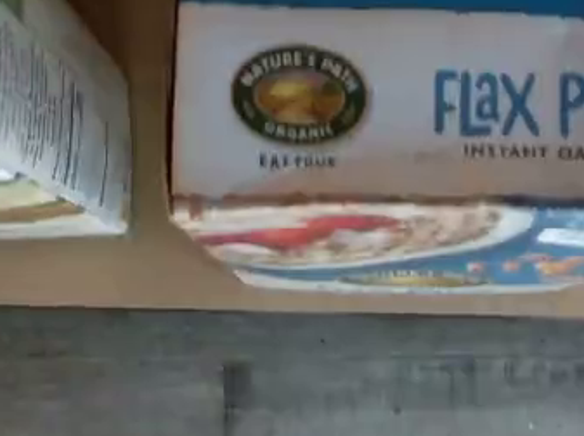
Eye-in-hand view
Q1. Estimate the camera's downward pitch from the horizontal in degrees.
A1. 85°.

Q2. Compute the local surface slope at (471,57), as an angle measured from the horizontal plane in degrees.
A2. 3°.

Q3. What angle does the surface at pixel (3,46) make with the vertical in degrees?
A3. 1°.

